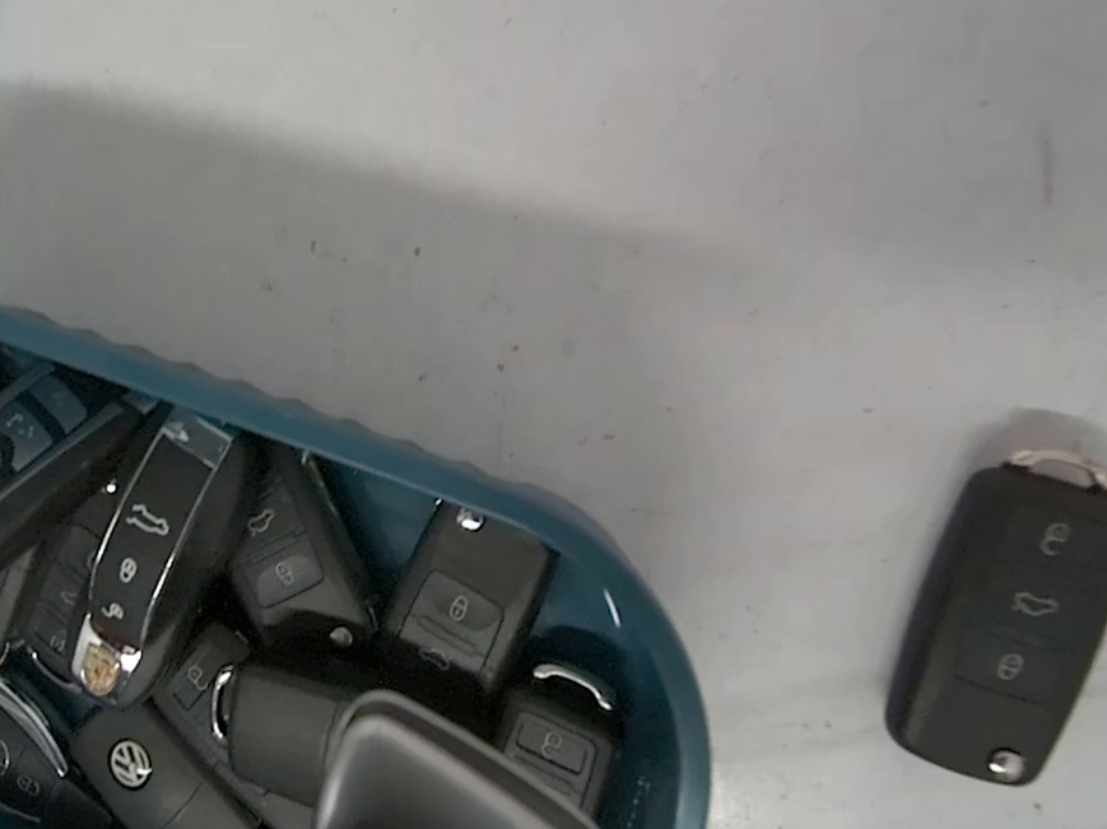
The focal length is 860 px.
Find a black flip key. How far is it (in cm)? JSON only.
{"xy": [294, 564], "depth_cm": 21.3}
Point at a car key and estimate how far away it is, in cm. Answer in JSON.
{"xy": [1017, 596], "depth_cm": 17.8}
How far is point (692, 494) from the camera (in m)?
0.21
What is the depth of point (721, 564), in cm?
20.8
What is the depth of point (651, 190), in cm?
20.0
